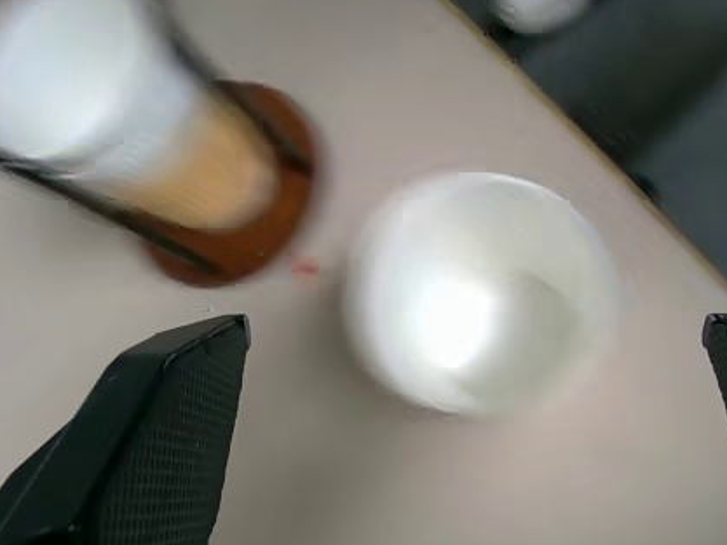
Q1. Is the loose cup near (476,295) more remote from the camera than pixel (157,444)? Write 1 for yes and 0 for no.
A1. 1

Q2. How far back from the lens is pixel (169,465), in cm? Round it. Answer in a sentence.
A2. Pixel (169,465) has a depth from the camera of 8 cm.

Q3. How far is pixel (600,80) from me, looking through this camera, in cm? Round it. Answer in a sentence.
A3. The depth of pixel (600,80) is 48 cm.

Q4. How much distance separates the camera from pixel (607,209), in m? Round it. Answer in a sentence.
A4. The camera sees pixel (607,209) at a depth of 0.28 m.

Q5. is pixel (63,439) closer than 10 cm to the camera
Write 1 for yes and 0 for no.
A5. 1

